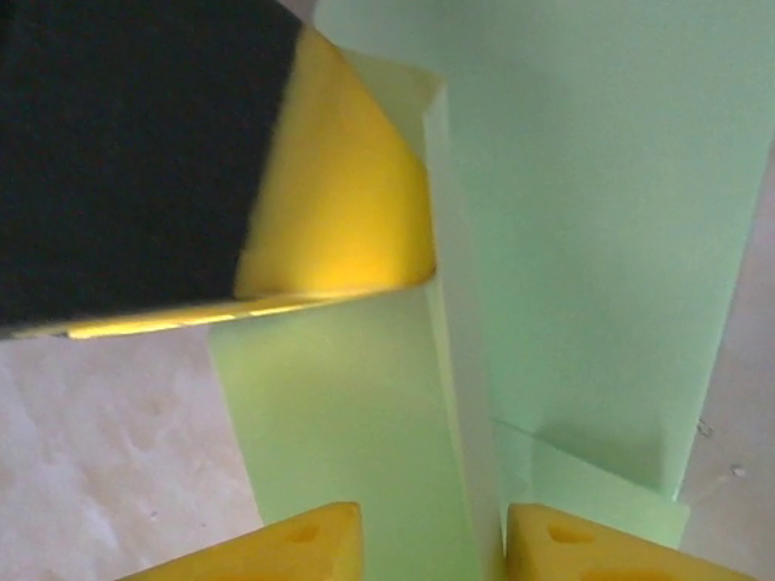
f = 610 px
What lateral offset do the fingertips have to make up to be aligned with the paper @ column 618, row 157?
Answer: Right by 3.4cm.
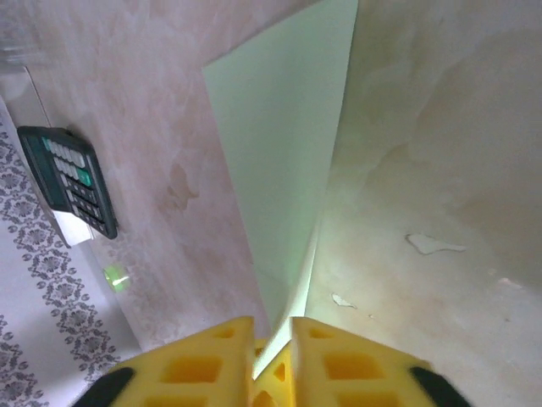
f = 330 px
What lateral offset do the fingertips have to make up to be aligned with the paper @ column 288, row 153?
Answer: Right by 0.6cm.
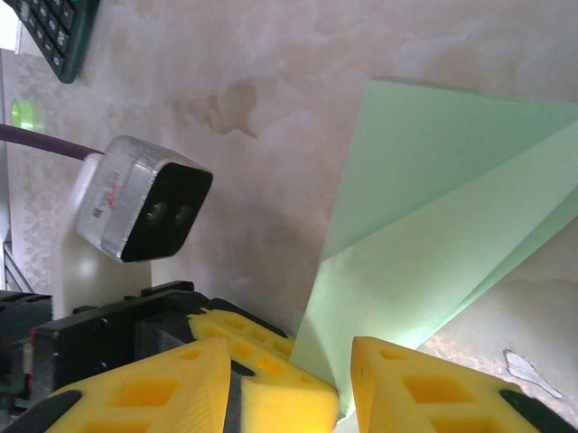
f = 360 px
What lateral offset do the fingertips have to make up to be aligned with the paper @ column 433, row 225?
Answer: Right by 4.7cm.
